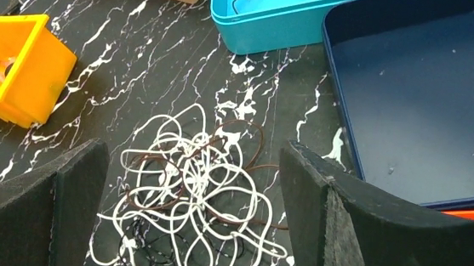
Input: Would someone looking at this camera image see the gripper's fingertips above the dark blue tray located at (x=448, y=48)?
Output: No.
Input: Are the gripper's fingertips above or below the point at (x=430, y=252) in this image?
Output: In the image, the gripper's fingertips are above the point at (x=430, y=252).
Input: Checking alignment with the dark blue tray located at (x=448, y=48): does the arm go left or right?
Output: It's right for the dark blue tray located at (x=448, y=48).
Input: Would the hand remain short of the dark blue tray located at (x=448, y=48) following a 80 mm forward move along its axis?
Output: Yes.
